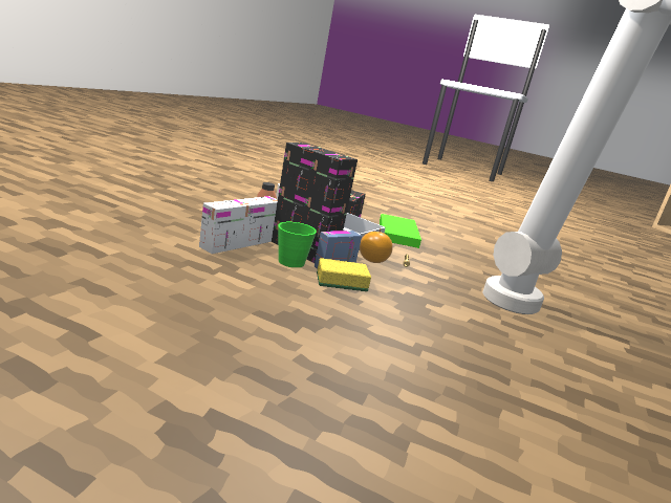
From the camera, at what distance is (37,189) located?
1.114m

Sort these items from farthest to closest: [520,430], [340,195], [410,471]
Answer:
1. [340,195]
2. [520,430]
3. [410,471]

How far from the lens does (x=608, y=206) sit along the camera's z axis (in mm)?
2542

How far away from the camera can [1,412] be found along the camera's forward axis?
18.91 inches

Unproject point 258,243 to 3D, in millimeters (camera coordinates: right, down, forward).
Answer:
(-168, -17, 1049)

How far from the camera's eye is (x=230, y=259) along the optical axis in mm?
946

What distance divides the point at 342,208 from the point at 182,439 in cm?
59.7

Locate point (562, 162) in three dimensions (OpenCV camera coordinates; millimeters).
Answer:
(413, -161, 874)

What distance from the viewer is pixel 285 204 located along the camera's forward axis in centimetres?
103.4

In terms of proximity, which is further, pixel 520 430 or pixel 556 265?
pixel 556 265

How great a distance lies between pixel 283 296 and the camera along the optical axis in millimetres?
840

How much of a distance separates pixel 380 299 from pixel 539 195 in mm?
364

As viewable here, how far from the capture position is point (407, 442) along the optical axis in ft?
1.807

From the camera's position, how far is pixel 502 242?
97.2 centimetres

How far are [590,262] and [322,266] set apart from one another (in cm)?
94.3

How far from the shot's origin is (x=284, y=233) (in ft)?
3.072

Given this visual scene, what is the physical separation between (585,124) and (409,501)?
69.4cm

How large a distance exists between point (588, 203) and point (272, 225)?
2.068 m

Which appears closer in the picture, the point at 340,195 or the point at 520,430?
the point at 520,430

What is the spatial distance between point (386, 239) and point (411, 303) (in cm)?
18.9

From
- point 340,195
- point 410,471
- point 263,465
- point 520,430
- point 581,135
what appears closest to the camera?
point 263,465

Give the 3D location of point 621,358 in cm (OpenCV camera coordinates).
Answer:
(51.1, 19.2, 86.1)
